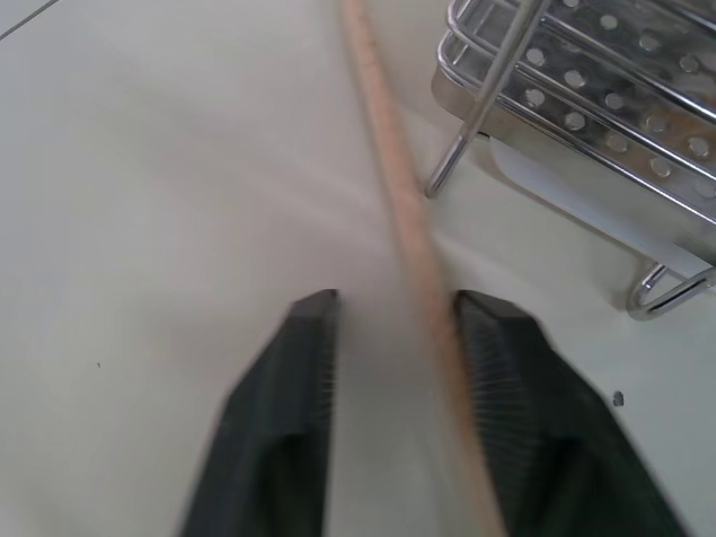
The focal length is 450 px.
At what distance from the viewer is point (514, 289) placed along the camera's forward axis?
0.104m

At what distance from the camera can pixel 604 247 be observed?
4.30 inches

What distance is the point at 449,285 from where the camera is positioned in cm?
10.2

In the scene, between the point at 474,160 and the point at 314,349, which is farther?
the point at 474,160

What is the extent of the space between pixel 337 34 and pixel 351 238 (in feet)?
0.191

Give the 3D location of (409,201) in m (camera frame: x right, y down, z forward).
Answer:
(0.012, -0.016, 0.106)

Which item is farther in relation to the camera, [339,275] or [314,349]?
[339,275]

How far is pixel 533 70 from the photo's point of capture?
0.301 ft

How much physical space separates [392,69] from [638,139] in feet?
0.201

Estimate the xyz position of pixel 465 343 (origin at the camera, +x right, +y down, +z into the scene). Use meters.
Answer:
(0.023, 0.016, 0.096)

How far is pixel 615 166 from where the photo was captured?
0.313 feet

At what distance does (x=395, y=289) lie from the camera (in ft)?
0.334

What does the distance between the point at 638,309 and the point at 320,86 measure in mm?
96

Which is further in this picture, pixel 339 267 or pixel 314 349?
pixel 339 267

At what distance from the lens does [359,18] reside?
4.68 inches

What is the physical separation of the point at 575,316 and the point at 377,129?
0.066 metres

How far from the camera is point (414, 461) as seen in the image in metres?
0.088

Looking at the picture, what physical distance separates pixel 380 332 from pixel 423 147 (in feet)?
0.160

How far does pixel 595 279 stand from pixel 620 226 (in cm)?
1.4

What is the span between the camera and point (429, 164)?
0.368 feet

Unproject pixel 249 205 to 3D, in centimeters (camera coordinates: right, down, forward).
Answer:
(-2.6, -1.5, 10.8)
